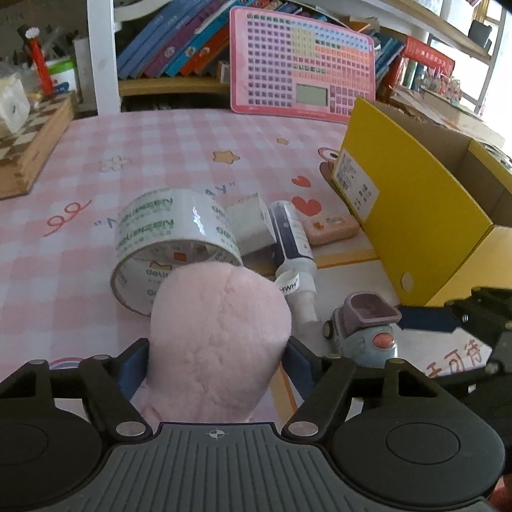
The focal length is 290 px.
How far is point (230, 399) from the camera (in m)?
0.111
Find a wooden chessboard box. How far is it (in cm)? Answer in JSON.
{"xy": [5, 158], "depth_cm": 25.9}
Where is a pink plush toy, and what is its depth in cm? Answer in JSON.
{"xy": [217, 335], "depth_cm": 11.6}
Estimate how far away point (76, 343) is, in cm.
18.7
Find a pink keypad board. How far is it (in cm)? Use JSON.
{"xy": [300, 67], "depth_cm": 43.0}
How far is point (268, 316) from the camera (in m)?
0.125
